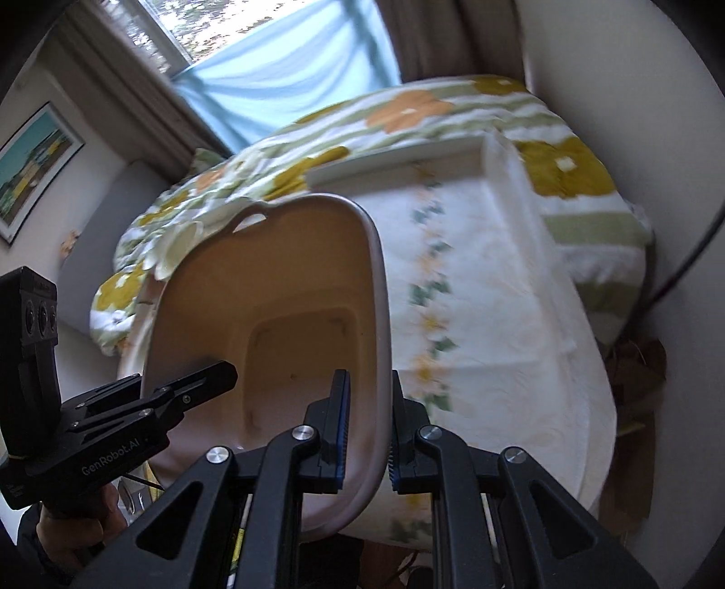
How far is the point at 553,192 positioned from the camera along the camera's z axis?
1.353ft

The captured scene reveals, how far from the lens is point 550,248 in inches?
6.52

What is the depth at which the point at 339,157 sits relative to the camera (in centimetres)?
72.7

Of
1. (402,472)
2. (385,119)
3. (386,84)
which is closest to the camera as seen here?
(402,472)

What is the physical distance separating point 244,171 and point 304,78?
0.691 meters

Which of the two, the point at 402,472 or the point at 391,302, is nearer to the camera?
the point at 402,472

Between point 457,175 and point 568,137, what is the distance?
20.37 inches

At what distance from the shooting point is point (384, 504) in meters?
0.158

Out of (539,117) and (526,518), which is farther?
(539,117)

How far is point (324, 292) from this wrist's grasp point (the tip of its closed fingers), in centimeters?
7.7

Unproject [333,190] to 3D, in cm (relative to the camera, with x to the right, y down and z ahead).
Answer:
(-3.7, -15.6, 34.5)

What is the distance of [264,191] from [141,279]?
1.890ft

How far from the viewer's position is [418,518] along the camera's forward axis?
0.146 meters

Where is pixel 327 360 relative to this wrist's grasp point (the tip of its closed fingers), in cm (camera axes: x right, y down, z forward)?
(-2.3, -0.5, 4.2)

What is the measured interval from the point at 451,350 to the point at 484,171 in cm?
20.9

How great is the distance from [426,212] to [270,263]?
6.98 inches

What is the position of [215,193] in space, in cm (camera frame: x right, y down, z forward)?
(-57.5, -45.8, 92.4)

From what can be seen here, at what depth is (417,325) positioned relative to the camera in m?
0.222

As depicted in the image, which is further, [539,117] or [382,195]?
[539,117]

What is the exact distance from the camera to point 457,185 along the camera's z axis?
274 millimetres

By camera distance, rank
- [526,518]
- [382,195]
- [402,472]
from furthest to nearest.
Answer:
[382,195] → [402,472] → [526,518]

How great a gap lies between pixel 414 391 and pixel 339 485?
0.462ft

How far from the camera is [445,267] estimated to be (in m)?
0.237

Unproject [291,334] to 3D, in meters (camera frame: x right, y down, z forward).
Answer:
(-0.048, 0.017, 0.186)

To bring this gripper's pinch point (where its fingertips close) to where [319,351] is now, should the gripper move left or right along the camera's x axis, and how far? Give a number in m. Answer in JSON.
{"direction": "left", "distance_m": 0.028}

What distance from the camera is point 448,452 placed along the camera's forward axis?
65 mm

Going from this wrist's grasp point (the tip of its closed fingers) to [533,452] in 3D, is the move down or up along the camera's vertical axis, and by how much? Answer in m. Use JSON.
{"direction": "down", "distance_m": 0.059}
